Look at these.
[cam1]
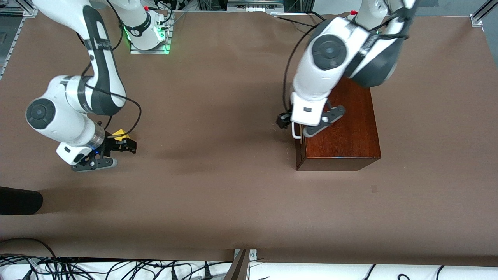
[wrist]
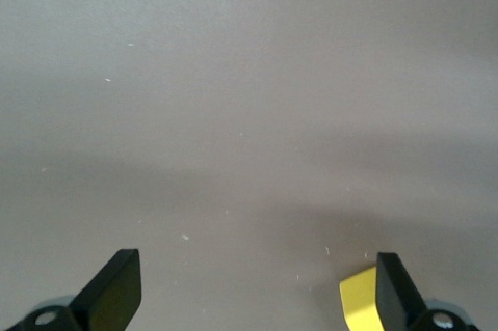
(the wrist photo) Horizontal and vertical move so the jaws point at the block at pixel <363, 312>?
Translate 6.7 cm to the right and 9.9 cm down.

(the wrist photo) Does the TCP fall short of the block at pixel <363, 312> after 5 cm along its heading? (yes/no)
yes

